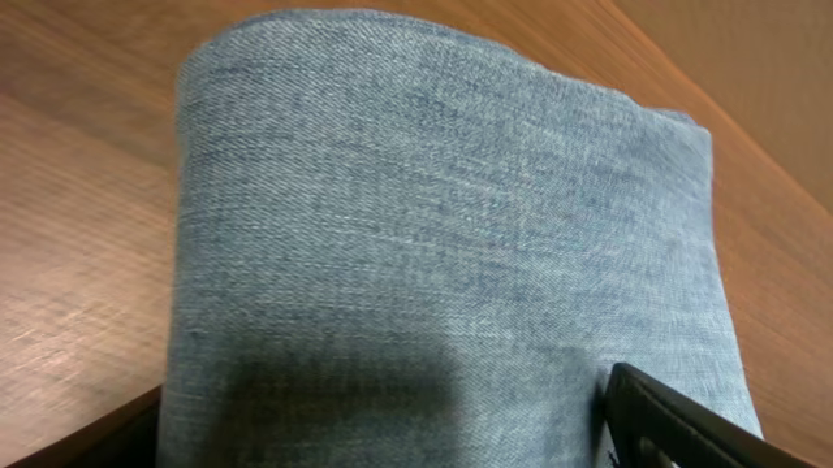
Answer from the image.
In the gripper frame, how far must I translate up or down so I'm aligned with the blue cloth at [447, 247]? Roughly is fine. 0.03 metres up.
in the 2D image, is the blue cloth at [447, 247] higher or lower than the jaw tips Higher.
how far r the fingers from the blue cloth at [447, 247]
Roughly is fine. 0.03 metres.
